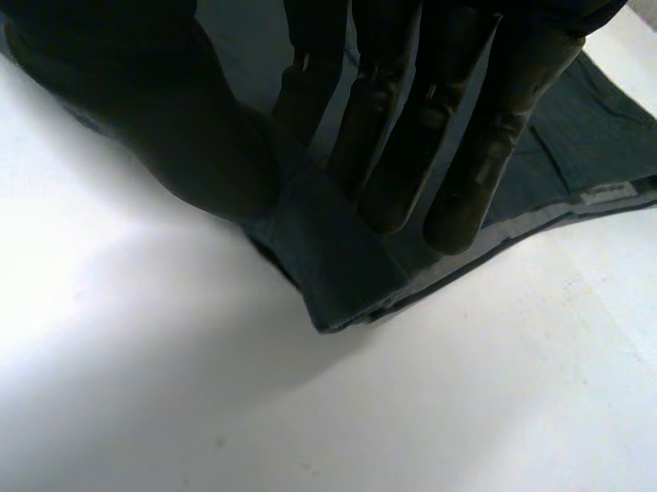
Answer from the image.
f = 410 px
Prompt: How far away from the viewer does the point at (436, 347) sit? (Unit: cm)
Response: Roughly 18.2 centimeters

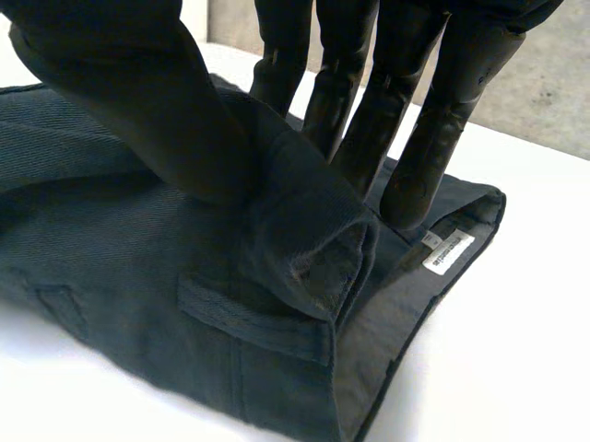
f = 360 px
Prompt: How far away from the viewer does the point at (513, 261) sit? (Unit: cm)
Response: Roughly 29.1 centimeters

